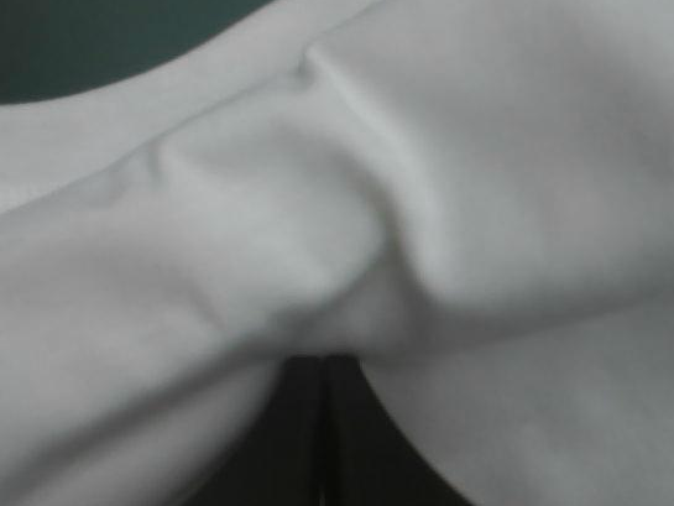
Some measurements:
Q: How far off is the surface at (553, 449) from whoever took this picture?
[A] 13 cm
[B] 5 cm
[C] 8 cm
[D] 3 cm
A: [A] 13 cm
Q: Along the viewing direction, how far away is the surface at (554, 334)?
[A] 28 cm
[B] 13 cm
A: [B] 13 cm
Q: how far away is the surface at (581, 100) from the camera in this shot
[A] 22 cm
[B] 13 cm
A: [B] 13 cm
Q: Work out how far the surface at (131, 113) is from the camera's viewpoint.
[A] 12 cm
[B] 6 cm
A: [A] 12 cm
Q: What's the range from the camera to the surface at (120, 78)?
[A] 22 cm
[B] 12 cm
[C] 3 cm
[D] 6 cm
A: [B] 12 cm
